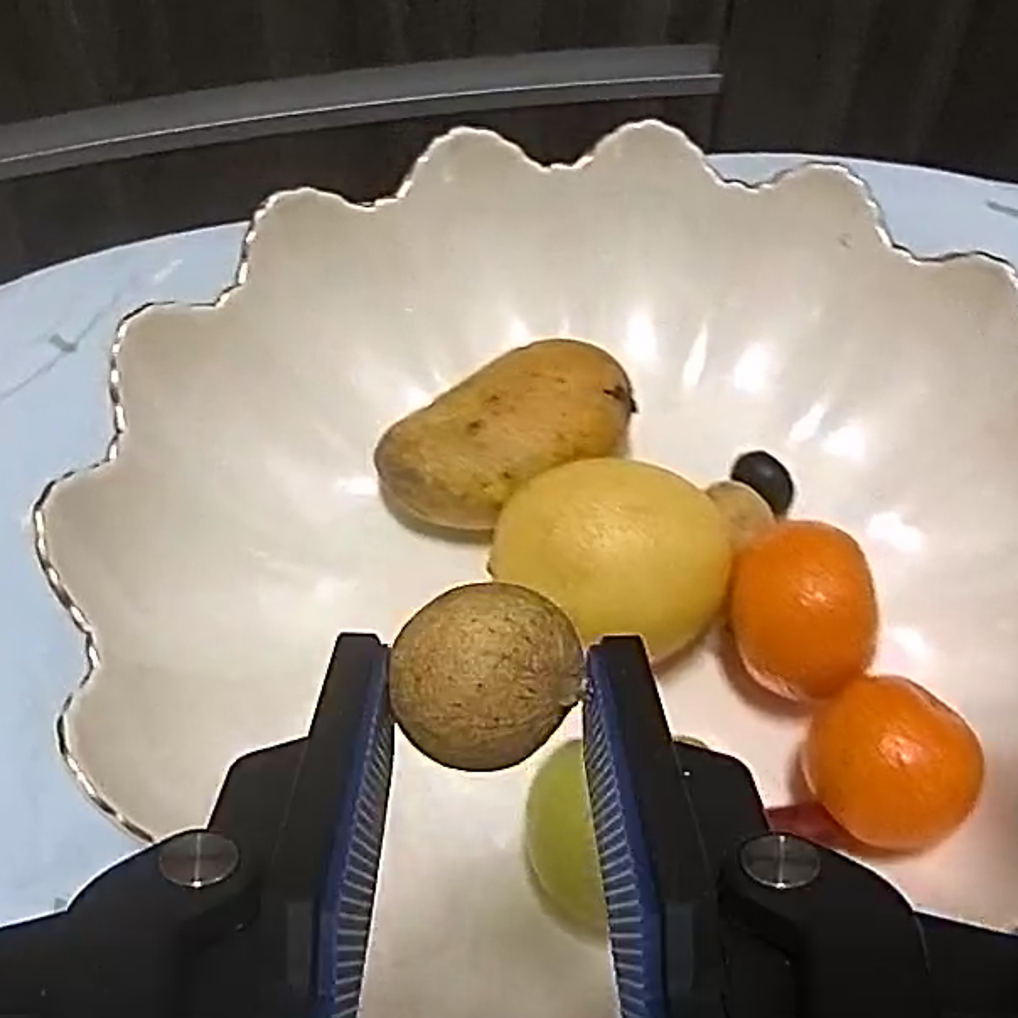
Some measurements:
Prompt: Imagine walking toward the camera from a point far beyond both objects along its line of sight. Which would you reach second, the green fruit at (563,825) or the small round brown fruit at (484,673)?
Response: the small round brown fruit

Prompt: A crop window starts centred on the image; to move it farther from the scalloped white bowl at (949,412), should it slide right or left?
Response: left

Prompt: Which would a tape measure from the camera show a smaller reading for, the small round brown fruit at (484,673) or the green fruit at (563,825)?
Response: the small round brown fruit

